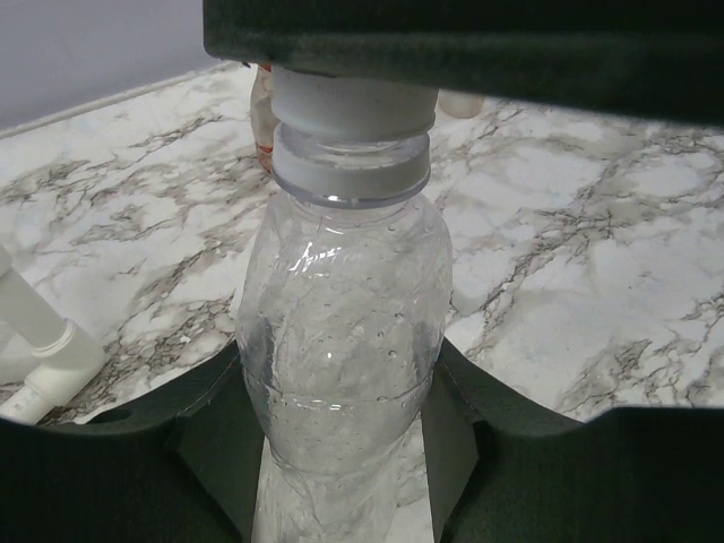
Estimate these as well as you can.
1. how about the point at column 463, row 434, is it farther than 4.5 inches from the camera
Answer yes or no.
No
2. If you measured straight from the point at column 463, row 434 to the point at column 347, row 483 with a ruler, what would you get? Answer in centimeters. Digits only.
5.0
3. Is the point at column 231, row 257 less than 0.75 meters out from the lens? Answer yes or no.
Yes
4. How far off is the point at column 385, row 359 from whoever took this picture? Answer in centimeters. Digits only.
9.6
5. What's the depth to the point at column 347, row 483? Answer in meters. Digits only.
0.111
